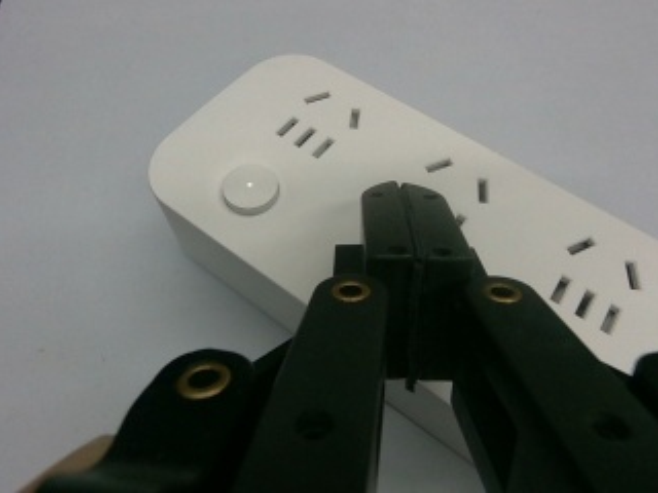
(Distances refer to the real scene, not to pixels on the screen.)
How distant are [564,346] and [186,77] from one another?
17.0 cm

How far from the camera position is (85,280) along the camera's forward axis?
0.14m

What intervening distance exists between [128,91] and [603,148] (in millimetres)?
182

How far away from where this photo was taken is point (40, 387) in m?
0.12

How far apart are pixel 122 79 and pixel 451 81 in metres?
0.13

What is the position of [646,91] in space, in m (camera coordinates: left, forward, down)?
(-0.132, 0.173, -0.065)

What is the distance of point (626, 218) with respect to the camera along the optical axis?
0.471 ft

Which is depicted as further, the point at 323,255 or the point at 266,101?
the point at 266,101

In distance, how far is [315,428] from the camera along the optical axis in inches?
2.12

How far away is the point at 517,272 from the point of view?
0.337 feet

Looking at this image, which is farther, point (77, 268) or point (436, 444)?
point (77, 268)

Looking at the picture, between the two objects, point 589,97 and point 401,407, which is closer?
point 401,407

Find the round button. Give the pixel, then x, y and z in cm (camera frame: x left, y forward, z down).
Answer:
[249, 190], at (1.9, 11.3, -1.4)

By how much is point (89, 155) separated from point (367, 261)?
0.13 metres

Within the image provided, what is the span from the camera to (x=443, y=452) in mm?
112

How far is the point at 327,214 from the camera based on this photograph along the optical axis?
112 millimetres

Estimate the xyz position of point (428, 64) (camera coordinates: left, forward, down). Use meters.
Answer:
(-0.042, 0.182, -0.076)

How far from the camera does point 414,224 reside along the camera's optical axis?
87mm
